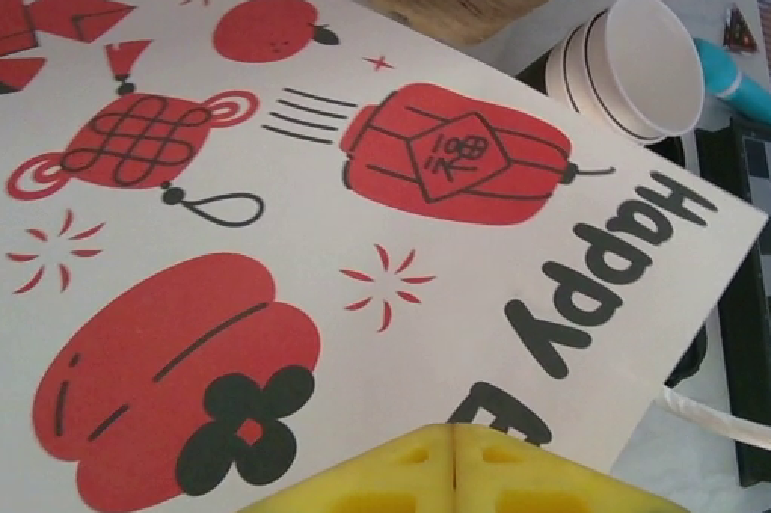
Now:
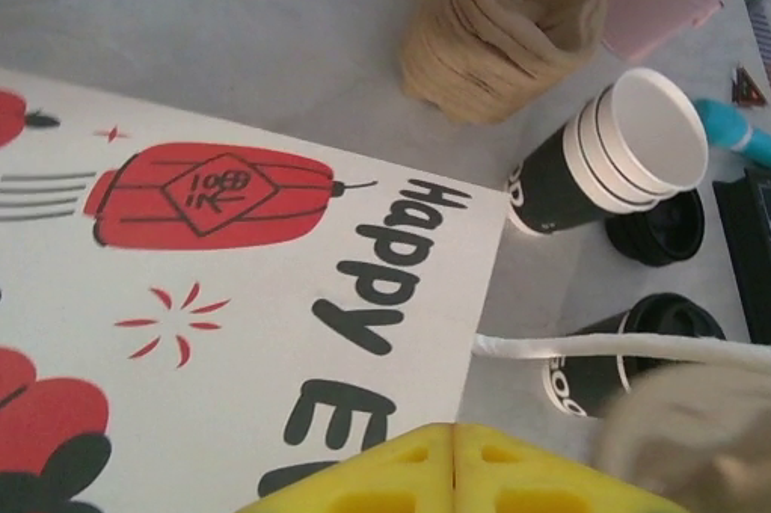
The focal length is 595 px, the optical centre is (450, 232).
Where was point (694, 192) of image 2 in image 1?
[678, 139]
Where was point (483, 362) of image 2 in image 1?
hidden
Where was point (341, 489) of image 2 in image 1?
on the gripper
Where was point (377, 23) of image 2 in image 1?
out of view
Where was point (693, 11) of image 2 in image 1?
out of view
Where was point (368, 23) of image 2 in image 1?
out of view
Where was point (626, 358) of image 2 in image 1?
hidden
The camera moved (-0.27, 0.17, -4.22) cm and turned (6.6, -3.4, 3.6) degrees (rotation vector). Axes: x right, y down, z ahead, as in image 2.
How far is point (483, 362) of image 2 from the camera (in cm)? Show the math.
Same point in image 1: hidden, so can't triangulate
Estimated depth ~ 43.9 cm
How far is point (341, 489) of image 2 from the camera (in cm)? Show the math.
Same point in image 1: it moves with the camera, so can't triangulate
Estimated depth ~ 7.0 cm
